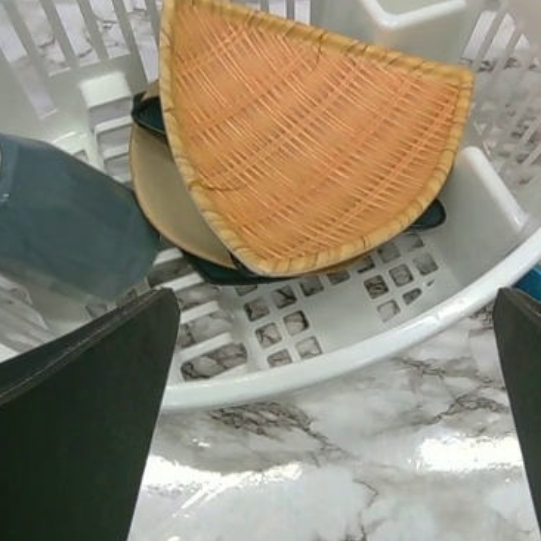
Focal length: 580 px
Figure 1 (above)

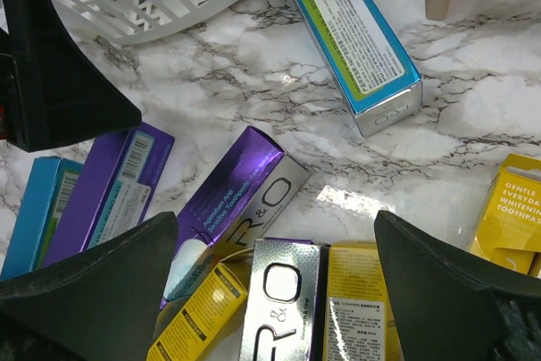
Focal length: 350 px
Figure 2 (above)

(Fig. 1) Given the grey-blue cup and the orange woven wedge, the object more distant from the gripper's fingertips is the orange woven wedge.
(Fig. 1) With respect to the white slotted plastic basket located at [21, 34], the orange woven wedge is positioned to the right in the frame.
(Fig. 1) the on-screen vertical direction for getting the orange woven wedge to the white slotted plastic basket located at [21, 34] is up
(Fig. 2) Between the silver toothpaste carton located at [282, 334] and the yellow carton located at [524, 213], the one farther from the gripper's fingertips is the yellow carton.
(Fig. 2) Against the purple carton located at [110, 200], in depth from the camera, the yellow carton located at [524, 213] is closer.
